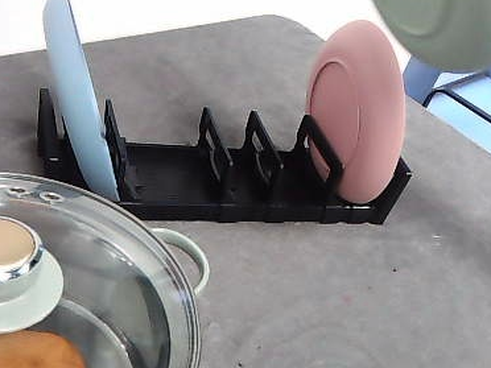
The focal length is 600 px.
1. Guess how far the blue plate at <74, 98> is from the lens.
51.2 centimetres.
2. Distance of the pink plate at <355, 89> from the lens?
62.3 centimetres.
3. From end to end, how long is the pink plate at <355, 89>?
17.4 centimetres.
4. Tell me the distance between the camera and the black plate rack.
71.0 centimetres.
